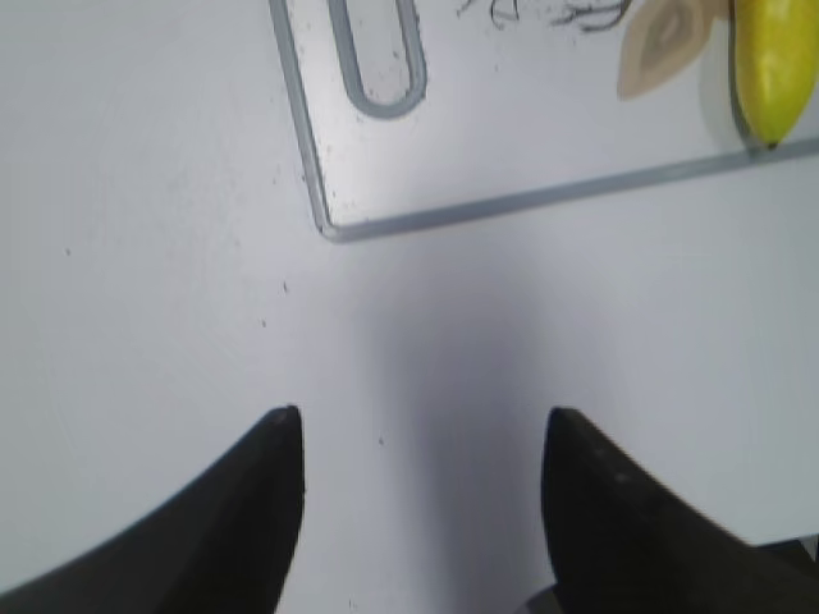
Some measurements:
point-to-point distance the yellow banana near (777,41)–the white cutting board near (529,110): 10.8 cm.
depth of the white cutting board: 30.8 cm.
